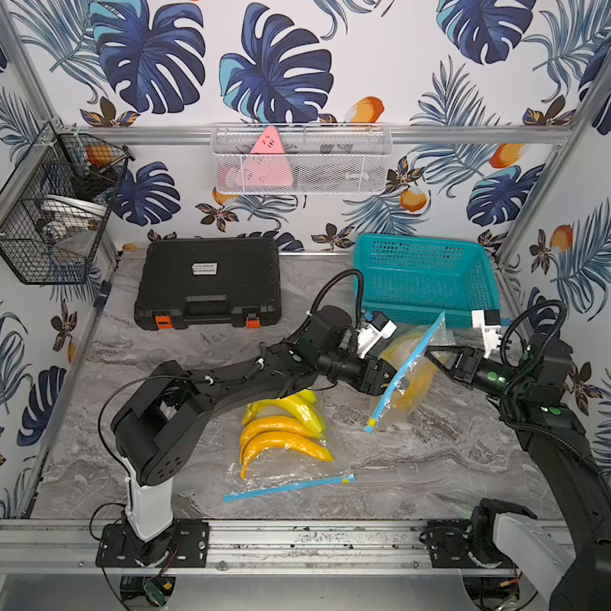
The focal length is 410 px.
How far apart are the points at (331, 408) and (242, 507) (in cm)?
27.8
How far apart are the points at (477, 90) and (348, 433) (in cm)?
80.0
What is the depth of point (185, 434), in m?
0.472
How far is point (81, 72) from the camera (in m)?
0.858
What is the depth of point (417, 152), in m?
1.013
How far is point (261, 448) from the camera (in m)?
0.853
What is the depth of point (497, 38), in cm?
81.1
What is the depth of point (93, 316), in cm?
115.4
